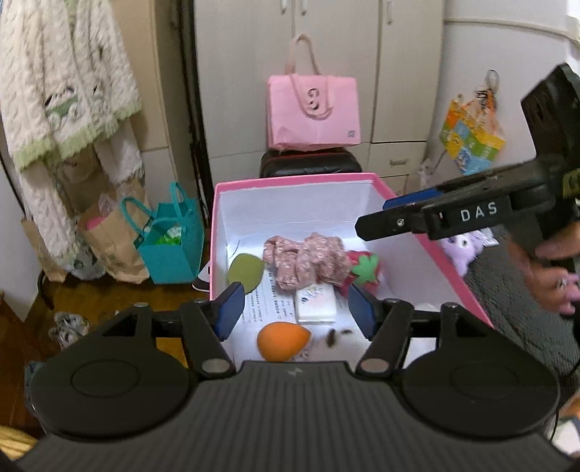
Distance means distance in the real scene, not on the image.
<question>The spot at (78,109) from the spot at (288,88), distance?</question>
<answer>27.0 inches</answer>
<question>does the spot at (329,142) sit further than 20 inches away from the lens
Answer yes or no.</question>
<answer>yes</answer>
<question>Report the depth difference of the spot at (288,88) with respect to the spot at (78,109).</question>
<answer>12.4 inches</answer>
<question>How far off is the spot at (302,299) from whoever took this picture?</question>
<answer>11.4 inches</answer>
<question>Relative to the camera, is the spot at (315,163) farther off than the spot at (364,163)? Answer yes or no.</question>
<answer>no</answer>
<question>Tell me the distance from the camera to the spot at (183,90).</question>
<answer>42.4 inches</answer>
